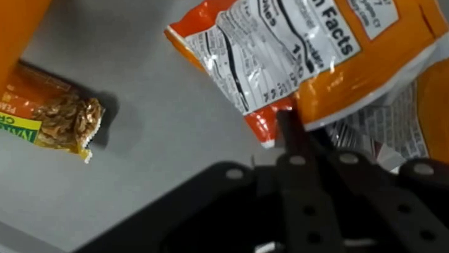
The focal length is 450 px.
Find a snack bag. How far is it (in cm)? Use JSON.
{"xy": [44, 113], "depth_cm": 25.9}
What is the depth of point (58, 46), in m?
0.264
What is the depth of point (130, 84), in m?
0.275
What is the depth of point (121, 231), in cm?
10.0
